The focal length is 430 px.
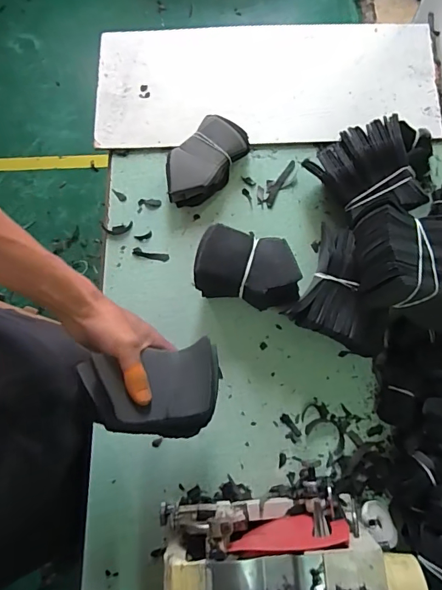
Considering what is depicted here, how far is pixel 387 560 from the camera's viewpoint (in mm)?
449

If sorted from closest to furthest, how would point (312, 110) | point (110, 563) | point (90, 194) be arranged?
point (110, 563) → point (312, 110) → point (90, 194)

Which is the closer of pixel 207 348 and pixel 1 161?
pixel 207 348

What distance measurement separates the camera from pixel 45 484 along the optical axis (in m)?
0.497

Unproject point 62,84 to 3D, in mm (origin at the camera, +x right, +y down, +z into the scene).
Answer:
(-547, -733, 1504)

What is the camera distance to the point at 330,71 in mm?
677

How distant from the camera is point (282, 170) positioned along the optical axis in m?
0.656

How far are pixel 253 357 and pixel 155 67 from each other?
1.625 feet

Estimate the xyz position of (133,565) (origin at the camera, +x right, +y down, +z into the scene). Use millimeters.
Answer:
(-105, 330, 564)

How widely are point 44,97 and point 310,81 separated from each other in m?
1.185

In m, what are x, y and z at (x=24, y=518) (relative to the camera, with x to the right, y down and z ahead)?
(-0.195, 0.223, 0.465)

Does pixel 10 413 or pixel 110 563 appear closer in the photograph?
pixel 10 413

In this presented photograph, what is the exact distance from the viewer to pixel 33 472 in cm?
48.3

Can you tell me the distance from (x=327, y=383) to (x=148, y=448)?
255mm

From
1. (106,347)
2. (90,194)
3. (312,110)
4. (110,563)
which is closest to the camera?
(106,347)

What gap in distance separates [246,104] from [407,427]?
52.6 cm

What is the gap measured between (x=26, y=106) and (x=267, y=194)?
125.5 centimetres

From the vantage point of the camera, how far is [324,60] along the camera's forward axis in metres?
0.681

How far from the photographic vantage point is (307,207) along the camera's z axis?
649 millimetres

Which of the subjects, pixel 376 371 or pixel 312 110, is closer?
pixel 376 371

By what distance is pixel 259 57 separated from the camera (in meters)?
0.680

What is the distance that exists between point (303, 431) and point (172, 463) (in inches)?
7.01

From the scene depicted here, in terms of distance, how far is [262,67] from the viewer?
678 millimetres
